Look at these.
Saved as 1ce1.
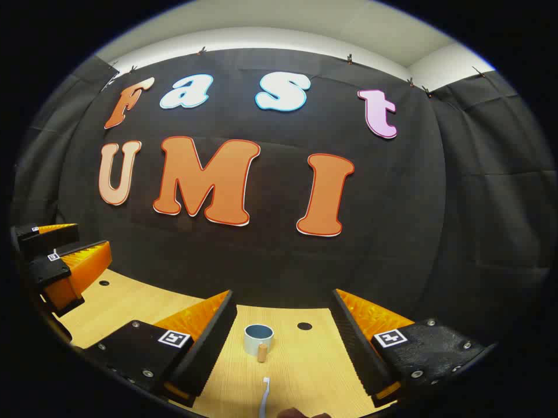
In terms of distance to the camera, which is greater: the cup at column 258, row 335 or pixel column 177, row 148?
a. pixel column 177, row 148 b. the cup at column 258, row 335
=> a
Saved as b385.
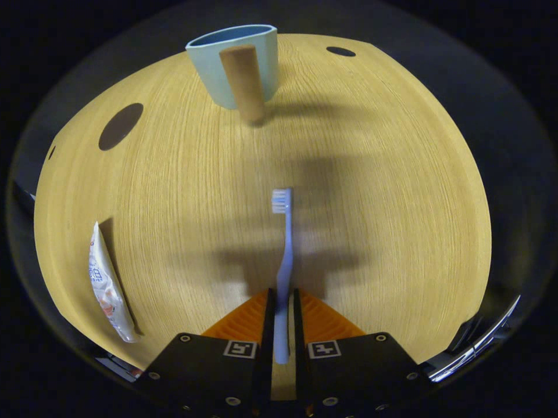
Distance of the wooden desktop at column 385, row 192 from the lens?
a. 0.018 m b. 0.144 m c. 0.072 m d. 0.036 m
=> b
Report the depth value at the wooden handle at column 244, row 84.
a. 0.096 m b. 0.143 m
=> a
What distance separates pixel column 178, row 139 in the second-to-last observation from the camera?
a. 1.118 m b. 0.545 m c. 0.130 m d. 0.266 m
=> b
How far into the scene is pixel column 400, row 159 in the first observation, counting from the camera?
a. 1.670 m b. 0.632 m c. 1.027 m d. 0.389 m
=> b
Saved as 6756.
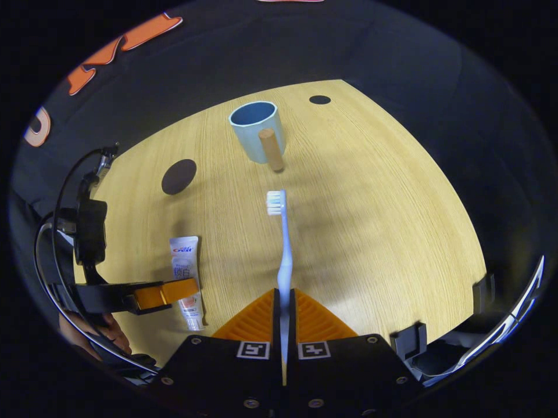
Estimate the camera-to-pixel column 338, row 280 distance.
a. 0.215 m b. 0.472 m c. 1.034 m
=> a
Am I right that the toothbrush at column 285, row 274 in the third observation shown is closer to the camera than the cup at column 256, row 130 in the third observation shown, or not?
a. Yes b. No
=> a
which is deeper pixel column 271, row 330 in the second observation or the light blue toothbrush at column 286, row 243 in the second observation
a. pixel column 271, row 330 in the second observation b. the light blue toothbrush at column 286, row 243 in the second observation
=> b
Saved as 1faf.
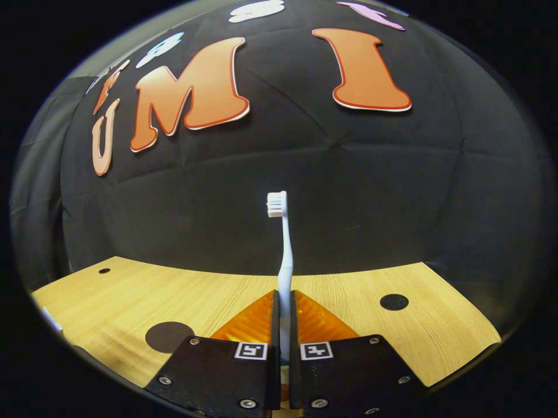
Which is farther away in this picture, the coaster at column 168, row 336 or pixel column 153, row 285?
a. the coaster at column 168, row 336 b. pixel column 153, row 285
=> b
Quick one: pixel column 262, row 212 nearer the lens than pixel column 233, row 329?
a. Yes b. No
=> b
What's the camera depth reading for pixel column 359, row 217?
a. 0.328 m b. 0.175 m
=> a
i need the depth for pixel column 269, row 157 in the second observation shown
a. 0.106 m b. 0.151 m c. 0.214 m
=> b
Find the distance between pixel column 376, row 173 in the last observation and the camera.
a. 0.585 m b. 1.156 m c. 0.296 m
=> c
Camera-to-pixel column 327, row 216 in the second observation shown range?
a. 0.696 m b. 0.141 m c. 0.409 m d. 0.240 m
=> b
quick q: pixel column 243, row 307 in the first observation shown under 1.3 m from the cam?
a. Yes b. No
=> a
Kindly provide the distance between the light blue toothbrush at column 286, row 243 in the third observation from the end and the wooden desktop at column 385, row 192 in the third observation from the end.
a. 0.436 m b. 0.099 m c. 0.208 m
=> b
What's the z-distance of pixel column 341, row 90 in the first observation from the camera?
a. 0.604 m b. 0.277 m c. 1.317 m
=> a
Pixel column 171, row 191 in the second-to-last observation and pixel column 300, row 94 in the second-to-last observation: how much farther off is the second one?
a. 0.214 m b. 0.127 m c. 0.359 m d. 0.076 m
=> d
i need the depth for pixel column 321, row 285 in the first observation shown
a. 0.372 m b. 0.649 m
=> b
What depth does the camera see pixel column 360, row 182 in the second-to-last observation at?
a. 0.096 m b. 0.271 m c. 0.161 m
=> b
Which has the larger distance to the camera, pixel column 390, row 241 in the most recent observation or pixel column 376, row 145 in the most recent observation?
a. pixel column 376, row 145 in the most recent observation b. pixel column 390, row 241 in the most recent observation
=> b
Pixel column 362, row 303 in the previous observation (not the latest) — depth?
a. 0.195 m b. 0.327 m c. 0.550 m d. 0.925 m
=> a
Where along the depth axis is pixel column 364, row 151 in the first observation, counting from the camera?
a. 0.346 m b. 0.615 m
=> b
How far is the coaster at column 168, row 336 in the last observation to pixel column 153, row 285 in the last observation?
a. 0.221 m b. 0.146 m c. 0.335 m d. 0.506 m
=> a
